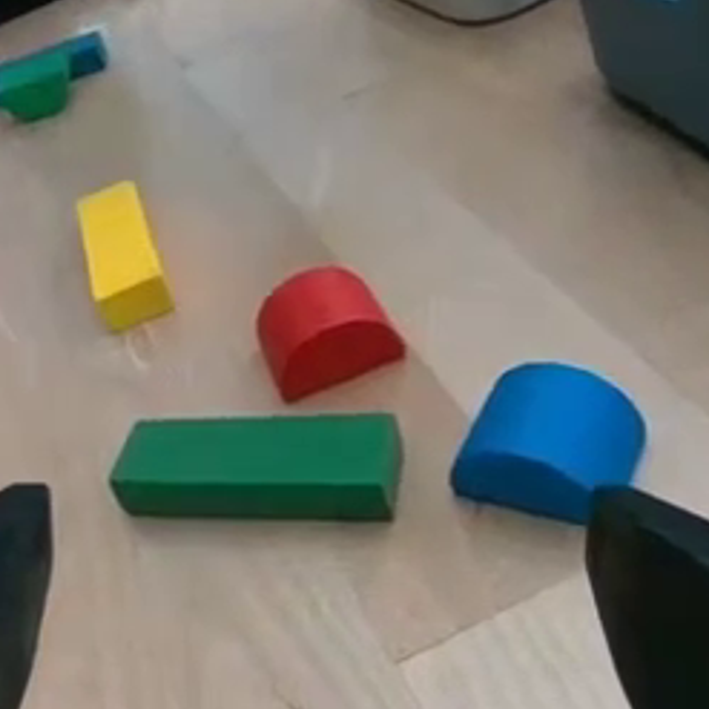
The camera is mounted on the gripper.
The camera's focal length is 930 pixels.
Which way across the photo must the green bar near (205, 466) be dragged so that it reaches the blue half-round block near (555, 440)? Answer right or left.
=> Right.
Quick check: is the green bar near (205, 466) too wide for fingers that open to 0.63 inches?
=> Yes.
I'm curious, is the blue half-round block near (555, 440) wider than 2.6 inches?
=> No.
